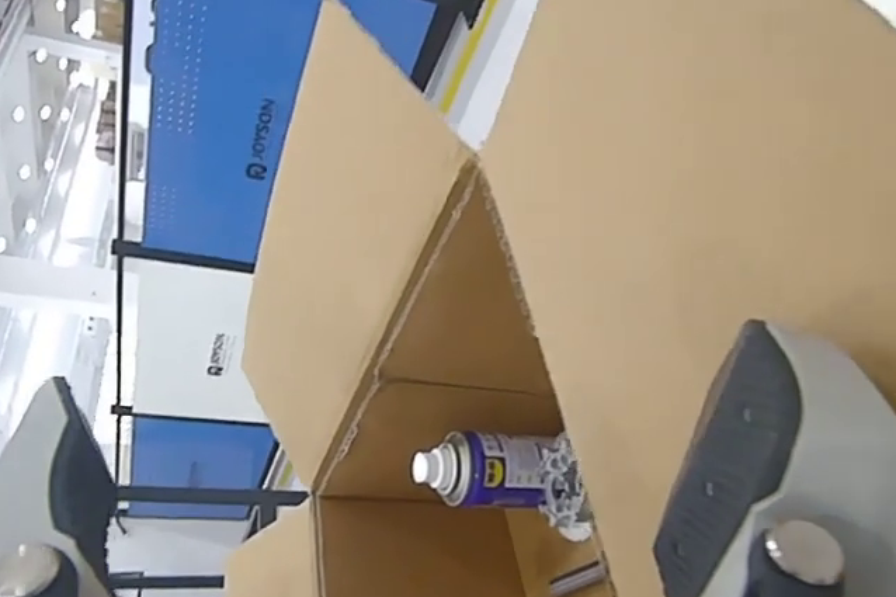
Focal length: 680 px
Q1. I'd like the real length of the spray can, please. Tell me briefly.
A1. About 7.6 centimeters, I think.

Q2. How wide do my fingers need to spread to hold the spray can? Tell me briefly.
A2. It measures about 4.0 centimeters.

